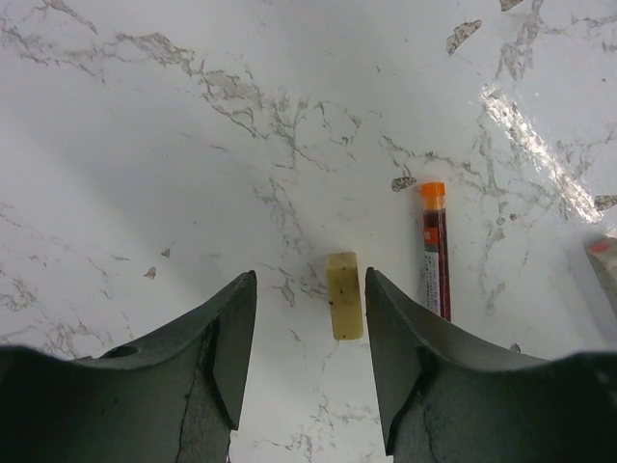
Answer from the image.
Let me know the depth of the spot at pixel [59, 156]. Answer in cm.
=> Around 17.3 cm.
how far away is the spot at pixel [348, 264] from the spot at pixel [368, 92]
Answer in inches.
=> Around 2.8 in.
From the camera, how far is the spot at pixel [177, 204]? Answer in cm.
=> Around 17.3 cm.
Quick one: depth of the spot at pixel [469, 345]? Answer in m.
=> Around 0.076 m.
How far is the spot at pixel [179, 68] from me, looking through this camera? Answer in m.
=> Around 0.160 m.
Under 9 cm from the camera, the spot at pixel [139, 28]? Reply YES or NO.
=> NO.
